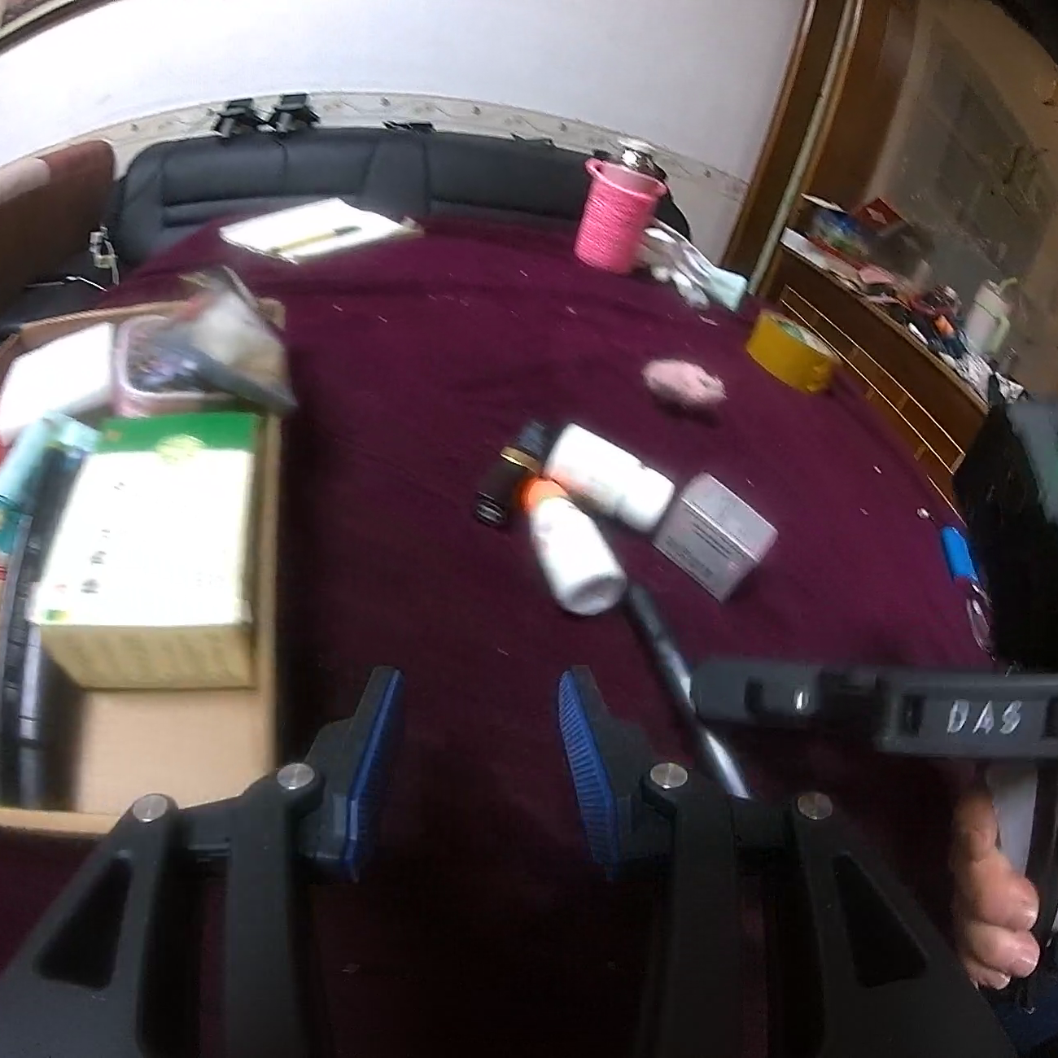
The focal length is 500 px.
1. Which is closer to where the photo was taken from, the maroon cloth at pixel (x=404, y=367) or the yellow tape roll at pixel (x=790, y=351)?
The maroon cloth.
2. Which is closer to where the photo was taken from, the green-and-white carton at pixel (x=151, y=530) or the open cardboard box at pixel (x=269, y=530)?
The green-and-white carton.
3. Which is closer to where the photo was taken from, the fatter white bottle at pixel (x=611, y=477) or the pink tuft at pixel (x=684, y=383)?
The fatter white bottle.
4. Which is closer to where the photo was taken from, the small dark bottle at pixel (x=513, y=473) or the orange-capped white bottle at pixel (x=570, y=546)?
The orange-capped white bottle.
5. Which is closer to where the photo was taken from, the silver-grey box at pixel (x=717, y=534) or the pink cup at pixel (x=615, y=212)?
The silver-grey box.
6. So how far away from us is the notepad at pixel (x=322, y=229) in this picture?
19.0 inches.
